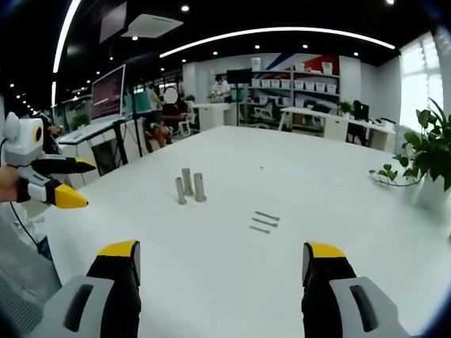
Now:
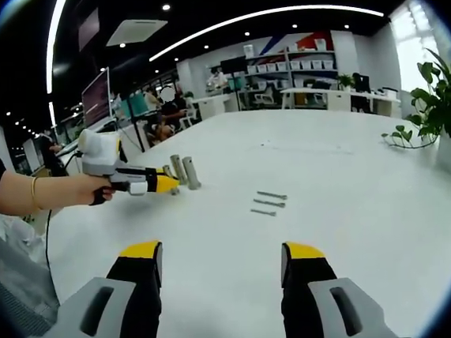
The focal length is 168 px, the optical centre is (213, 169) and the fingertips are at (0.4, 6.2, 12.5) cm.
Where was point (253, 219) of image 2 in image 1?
[251, 235]
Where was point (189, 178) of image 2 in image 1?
[197, 191]
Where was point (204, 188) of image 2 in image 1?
[208, 201]
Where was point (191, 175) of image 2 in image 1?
[199, 189]
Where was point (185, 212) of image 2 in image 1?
[190, 221]
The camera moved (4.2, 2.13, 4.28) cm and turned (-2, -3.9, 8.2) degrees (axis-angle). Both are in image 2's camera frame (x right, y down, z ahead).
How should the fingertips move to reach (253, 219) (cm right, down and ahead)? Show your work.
Same point in image 1: (251, 235)
Lens distortion: too large to triangulate
Estimated depth ~ 22.6 cm
Right of the camera ~ 5.7 cm
Down from the camera ~ 7.1 cm
From the fingertips = (right, down, depth) - fingertips = (5.7, 7.1, 22.6) - (0.4, 6.2, 12.5) = (5.3, 0.9, 10.1) cm
Between the fingers? no
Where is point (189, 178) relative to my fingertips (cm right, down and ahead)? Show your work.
Same point in image 1: (197, 191)
Lens distortion: small
Corrected for the turn = (197, 191) rotated by (2, 3.9, -8.2) degrees = (211, 186)
Parallax in x = 211 - 189 = 22 px
Pixels from centre = 211 - 213 = -2 px
Depth = (focal length * move right - pixels from centre * move ahead) / parallax = (168 * 4.2 - (-2) * 4.28) / 22 = (705.6 - (-8.56)) / 22 = 714.16 / 22 = 32.5 cm
Right of the camera = (x - centre x) * depth / focal length = (189 - 213) * 32.5 / 168 = -4.6 cm
Down from the camera = (y - centre y) * depth / focal length = (178 - 169) * 32.5 / 168 = 1.7 cm
From the fingertips = (right, down, depth) - fingertips = (-4.6, 1.7, 32.5) - (0.4, 6.2, 12.5) = (-5.0, -4.5, 20.0) cm
Between the fingers? no
